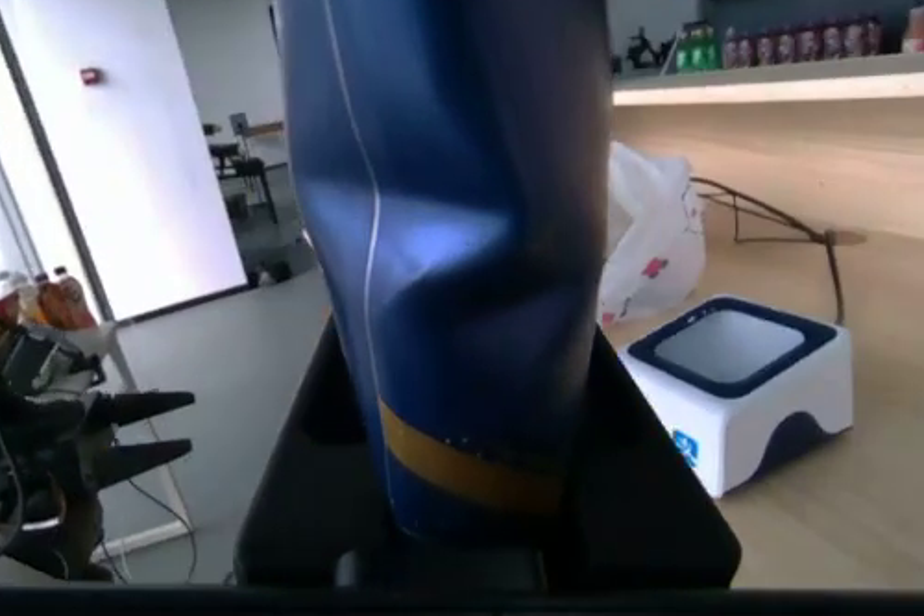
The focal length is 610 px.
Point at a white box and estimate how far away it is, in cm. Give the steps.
Position in the image: (740, 372)
Opposite edges: (707, 299), (797, 455)
Size in the image = √((797 − 707)² + (455 − 299)²) = 180 px
True size ≈ 12.0 cm
Depth = focal length × true size ÷ size in the image = 610 × 12.0 ÷ 180 = 40.7 cm
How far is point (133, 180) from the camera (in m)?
3.41
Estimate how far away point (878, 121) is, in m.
0.68
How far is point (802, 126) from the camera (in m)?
0.77
